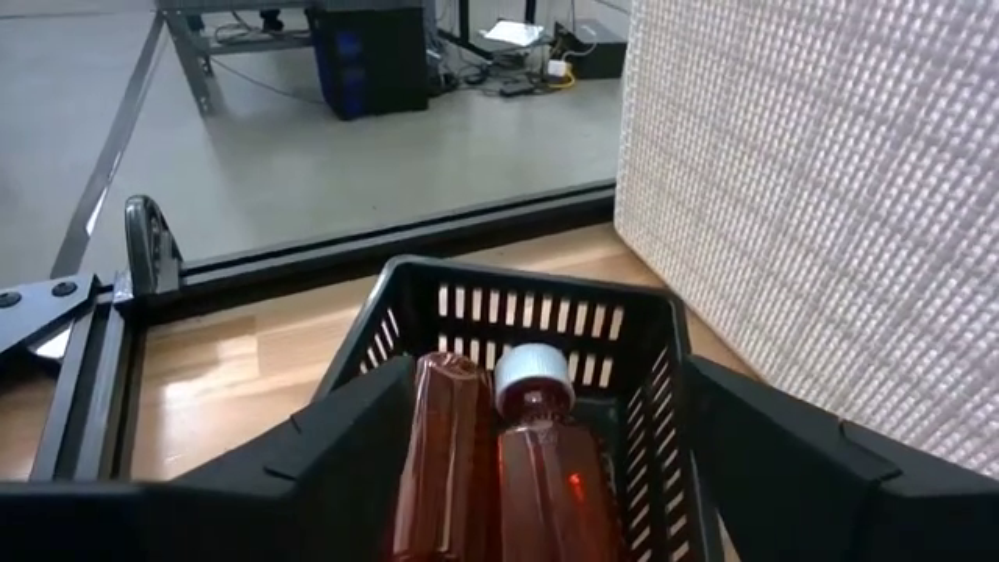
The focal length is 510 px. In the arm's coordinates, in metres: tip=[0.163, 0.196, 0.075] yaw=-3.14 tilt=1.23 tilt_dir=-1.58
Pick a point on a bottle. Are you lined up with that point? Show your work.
Bottle: at (442, 529)
Where the gripper would land, going straight down: (537, 474)
Error right in the image ≈ -0.025 m
Error up in the image ≈ -0.013 m
Image right, in the arm's axes = (cos(yaw), sin(yaw)) = (cos(-3.14), sin(-3.14)) = (-1.000, -0.002)
Image up, in the arm's axes = (-sin(yaw), cos(yaw)) = (0.002, -1.000)
Move = error right · image right + error up · image up = -0.025 · (-1.000, -0.002) + (-0.013) · (0.002, -1.000) = (0.025, 0.013) m
Target = tip + move = (0.163, 0.196) + (0.025, 0.013) = (0.188, 0.209) m
Length of the move = √(0.025² + 0.013²) = 0.028 m
Lined up (within 0.02 m)? 0.028 ≥ 0.02, so no
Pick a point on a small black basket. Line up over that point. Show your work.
Small black basket: at (445, 305)
Where the gripper would land, going straight down: (537, 474)
Error right in the image ≈ -0.033 m
Error up in the image ≈ 0.086 m
Image right, in the arm's axes = (cos(yaw), sin(yaw)) = (cos(-3.14), sin(-3.14)) = (-1.000, -0.002)
Image up, in the arm's axes = (-sin(yaw), cos(yaw)) = (0.002, -1.000)
Move = error right · image right + error up · image up = -0.033 · (-1.000, -0.002) + 0.086 · (0.002, -1.000) = (0.033, -0.086) m
Target = tip + move = (0.163, 0.196) + (0.033, -0.086) = (0.196, 0.110) m
Length of the move = √(0.033² + (-0.086)²) = 0.092 m
Lined up to begin with (within 0.02 m)? 0.092 ≥ 0.02, so no
